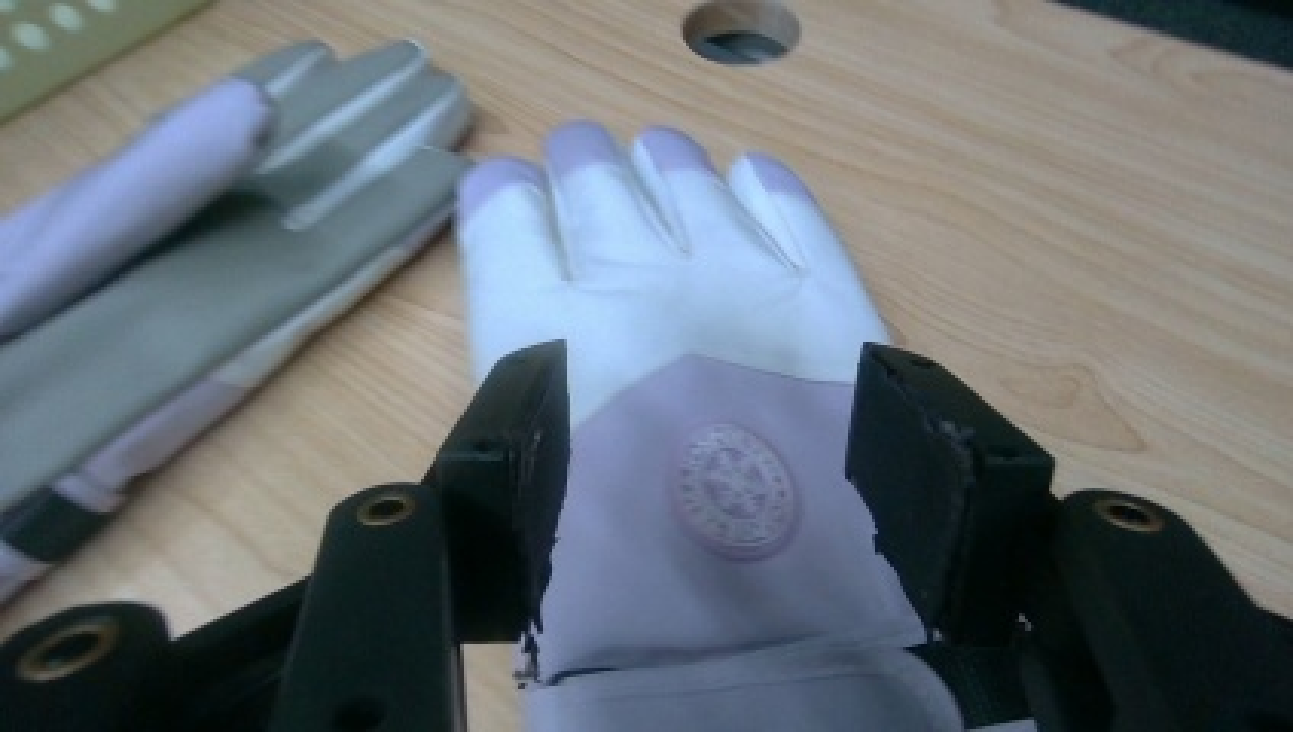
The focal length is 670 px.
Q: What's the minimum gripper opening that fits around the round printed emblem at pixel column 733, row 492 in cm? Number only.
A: 2.5
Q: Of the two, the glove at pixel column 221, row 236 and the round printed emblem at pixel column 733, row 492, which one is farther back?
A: glove
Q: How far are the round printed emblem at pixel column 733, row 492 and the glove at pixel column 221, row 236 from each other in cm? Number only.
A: 16.7
